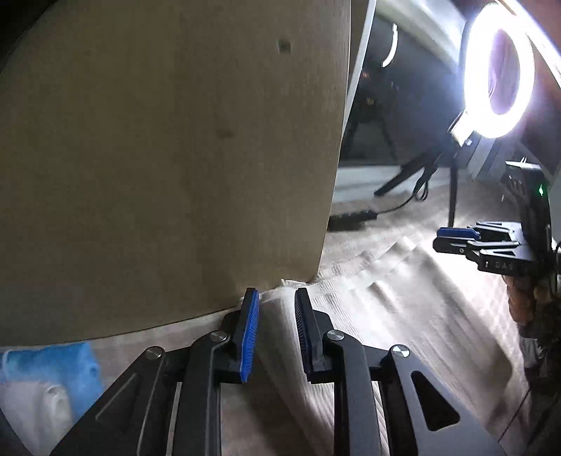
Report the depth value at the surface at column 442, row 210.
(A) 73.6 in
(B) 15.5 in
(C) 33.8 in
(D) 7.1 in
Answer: (B) 15.5 in
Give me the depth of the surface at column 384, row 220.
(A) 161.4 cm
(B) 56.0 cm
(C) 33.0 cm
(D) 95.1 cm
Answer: (C) 33.0 cm
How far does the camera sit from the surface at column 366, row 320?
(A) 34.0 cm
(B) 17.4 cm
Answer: (B) 17.4 cm
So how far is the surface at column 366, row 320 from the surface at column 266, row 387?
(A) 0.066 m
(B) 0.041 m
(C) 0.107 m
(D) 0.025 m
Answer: (C) 0.107 m
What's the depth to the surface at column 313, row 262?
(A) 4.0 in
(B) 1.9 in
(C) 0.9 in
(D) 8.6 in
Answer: (D) 8.6 in
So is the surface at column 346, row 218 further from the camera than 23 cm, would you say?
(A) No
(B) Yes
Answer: (B) Yes
